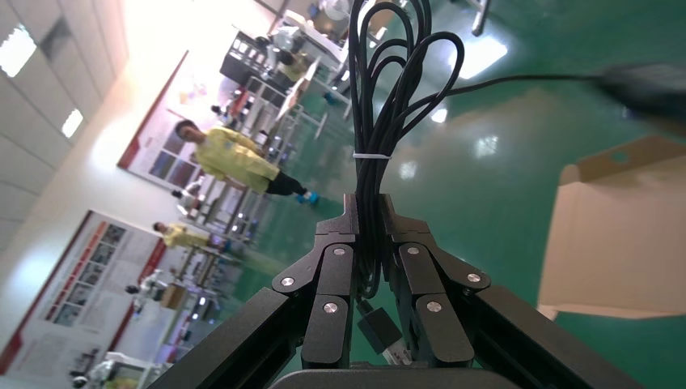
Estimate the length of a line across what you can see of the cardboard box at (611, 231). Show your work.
Physical size ≈ 24.7 cm
Endpoints: (611, 149), (611, 316)
Apparent size = 316 - 149 = 167 px
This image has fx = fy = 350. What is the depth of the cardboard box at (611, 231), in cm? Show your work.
Depth = focal length · physical size / apparent size = 350 · 24.7 / 167 = 51.8 cm
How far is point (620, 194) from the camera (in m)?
0.536
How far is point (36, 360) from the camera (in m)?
4.671
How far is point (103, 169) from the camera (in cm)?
522.9
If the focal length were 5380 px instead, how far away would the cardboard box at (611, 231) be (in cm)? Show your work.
Depth = focal length · physical size / apparent size = 5380 · 24.7 / 167 = 795.7 cm
